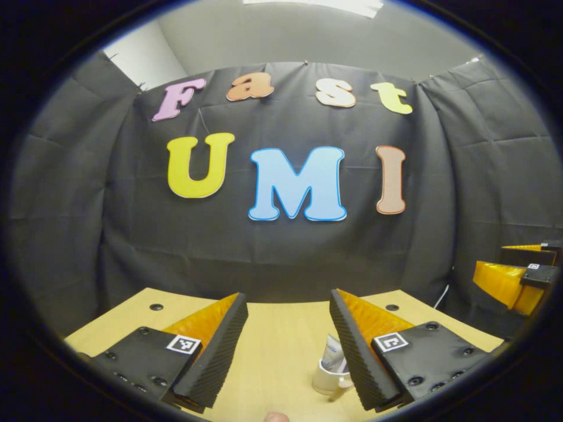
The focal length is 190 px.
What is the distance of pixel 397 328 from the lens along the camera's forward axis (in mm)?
70

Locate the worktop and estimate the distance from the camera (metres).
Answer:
(277, 351), 0.378 metres

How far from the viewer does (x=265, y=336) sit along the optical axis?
455 millimetres

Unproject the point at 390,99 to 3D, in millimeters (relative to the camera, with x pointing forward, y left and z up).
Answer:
(657, -531, 642)

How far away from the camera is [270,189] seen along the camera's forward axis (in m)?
0.727

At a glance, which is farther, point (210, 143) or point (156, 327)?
point (210, 143)

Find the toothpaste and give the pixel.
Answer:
(332,354)

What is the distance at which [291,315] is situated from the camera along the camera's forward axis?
60.1 centimetres

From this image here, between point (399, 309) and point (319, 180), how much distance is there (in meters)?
0.703

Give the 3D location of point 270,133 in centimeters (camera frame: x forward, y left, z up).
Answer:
(73.3, 4.8, 37.4)

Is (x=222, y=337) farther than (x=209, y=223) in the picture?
No

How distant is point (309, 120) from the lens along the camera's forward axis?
73.3 cm

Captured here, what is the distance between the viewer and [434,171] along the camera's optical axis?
24.66 inches

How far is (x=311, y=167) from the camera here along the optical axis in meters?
0.733

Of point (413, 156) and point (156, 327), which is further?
point (413, 156)

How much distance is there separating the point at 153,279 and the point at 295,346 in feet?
2.336

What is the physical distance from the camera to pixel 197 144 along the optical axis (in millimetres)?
743

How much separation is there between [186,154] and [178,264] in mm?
552

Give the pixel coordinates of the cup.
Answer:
[331, 380]

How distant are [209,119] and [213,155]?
0.735ft
